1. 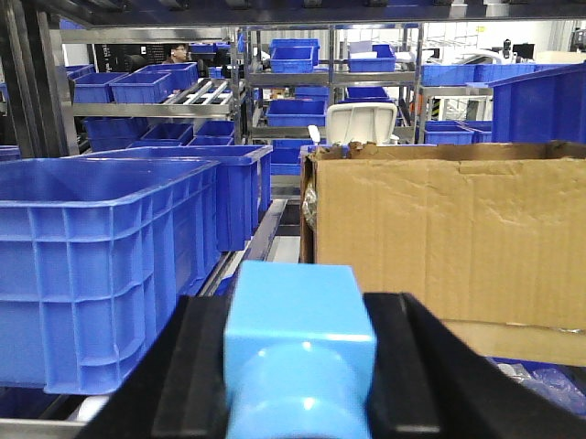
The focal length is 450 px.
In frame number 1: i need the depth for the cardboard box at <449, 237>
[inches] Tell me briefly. Roughly 17.1 inches.
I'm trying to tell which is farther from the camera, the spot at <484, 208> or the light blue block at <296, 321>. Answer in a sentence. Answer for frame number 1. The farther one is the spot at <484, 208>.
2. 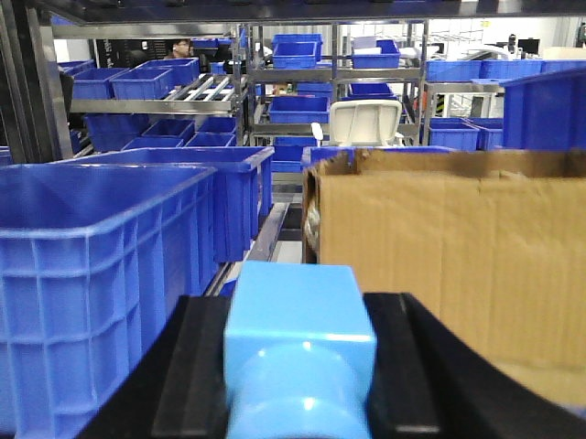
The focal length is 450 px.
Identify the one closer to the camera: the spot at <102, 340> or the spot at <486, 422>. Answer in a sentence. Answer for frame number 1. The spot at <486, 422> is in front.
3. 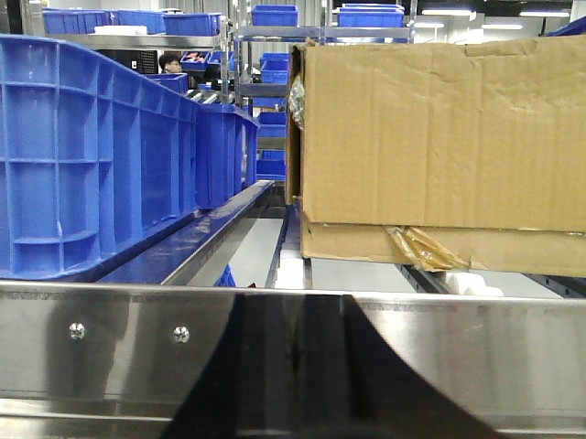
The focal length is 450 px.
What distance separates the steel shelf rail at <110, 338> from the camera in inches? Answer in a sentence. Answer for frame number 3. I'd estimate 10.0 inches.
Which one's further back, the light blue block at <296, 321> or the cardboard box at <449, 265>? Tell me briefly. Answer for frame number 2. The cardboard box, I'd say.
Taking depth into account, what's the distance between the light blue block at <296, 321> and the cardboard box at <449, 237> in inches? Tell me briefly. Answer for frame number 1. About 14.8 inches, straight-line.
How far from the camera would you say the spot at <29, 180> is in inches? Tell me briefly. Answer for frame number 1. Depth: 28.4 inches.
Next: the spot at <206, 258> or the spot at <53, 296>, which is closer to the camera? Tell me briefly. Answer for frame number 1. The spot at <53, 296>, it seems.
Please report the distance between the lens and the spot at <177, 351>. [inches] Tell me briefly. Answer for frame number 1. Around 3.5 inches.
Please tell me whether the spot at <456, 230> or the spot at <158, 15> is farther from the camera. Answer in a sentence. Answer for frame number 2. That would be the spot at <158, 15>.
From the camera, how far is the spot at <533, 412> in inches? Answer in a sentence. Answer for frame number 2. Its depth is about 2.7 inches.
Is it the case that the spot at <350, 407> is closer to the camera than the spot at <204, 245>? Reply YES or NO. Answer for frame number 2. YES
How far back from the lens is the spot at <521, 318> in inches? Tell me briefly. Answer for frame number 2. 15.3 inches or so.
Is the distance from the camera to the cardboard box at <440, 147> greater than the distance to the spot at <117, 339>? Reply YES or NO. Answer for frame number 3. YES
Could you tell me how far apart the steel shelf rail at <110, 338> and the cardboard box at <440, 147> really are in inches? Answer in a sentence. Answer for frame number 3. It's about 11.4 inches.
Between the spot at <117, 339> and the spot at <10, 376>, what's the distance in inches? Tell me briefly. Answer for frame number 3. ~2.4 inches
